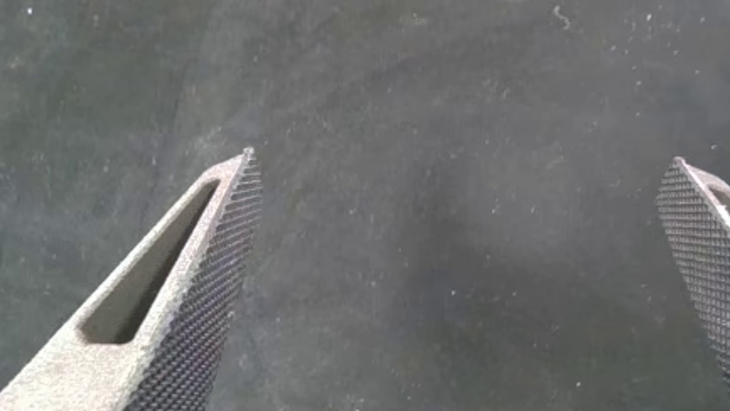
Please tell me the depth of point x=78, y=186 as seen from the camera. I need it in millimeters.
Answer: 213 millimeters
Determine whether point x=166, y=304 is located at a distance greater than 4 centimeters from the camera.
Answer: yep
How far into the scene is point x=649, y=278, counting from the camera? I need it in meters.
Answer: 0.191 meters
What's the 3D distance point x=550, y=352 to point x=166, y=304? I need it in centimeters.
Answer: 13.9 centimeters
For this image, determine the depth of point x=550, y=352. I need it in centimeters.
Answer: 18.5 centimeters
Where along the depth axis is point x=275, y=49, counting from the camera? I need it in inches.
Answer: 9.1 inches
